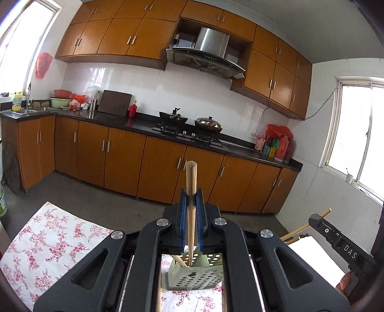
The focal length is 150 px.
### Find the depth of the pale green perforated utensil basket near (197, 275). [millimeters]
213 millimeters

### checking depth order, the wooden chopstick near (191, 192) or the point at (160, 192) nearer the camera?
The wooden chopstick near (191, 192)

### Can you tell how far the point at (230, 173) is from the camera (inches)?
57.7 inches

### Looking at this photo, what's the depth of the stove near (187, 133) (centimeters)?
148.7 centimeters

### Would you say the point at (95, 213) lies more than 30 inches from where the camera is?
Yes

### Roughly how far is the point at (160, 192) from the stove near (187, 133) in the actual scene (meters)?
0.644 meters

